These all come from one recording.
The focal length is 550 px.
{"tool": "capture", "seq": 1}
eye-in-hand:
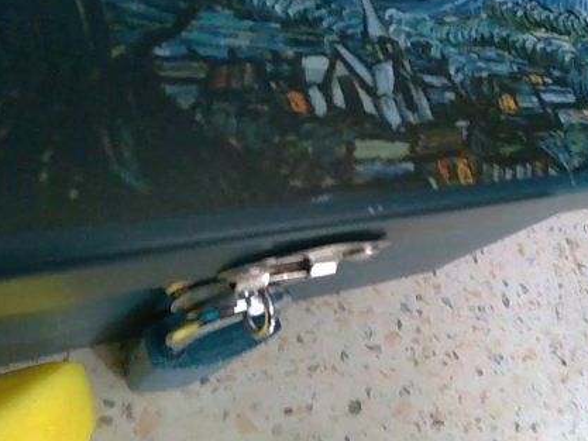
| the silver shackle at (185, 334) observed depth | 3.6 inches |
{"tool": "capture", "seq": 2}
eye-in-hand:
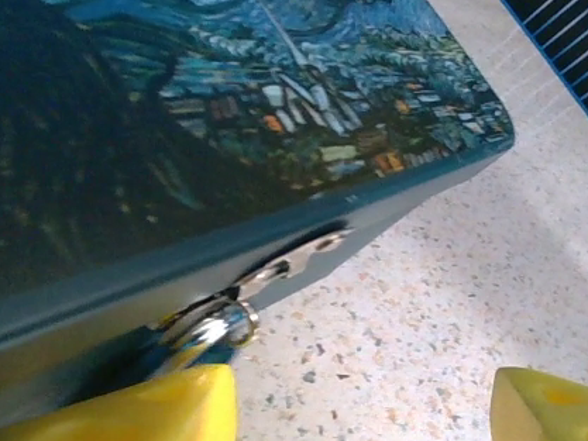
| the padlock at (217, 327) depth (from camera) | 3.4 inches |
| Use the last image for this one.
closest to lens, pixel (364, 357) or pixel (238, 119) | Pixel (238, 119) |
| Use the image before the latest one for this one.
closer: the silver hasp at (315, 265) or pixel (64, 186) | Pixel (64, 186) |
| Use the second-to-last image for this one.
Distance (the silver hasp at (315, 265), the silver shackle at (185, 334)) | 1.2 inches |
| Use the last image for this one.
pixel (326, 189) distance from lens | 3.0 inches |
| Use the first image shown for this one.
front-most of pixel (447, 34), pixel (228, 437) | Pixel (447, 34) |
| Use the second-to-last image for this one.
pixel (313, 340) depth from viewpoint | 5.3 inches |
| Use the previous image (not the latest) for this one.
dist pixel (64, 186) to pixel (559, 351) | 6.4 inches |
